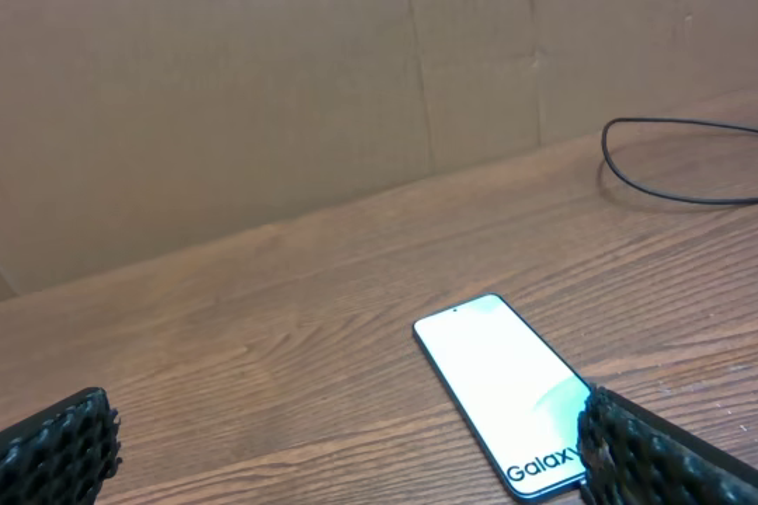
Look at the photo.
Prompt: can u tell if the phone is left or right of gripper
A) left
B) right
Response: B

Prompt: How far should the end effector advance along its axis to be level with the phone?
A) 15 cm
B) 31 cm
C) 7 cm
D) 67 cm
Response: A

